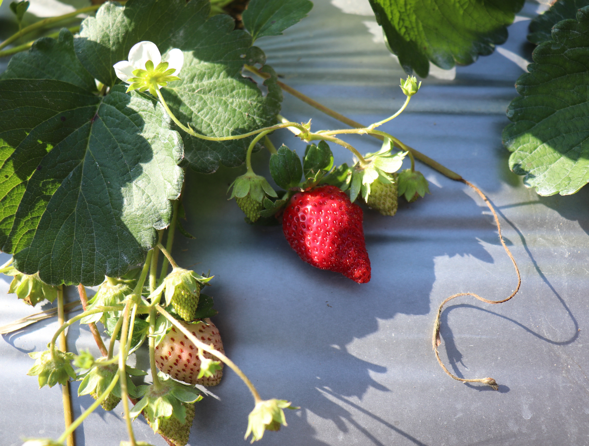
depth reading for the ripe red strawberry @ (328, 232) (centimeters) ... 18.9
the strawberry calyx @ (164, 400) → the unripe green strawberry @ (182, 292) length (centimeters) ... 3.5
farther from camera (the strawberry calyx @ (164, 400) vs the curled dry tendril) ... curled dry tendril
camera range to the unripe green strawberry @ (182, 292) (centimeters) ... 17.5
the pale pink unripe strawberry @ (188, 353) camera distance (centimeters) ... 18.2
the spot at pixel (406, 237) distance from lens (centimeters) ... 21.2
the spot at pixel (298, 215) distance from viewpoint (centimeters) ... 19.3
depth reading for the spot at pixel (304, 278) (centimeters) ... 20.5
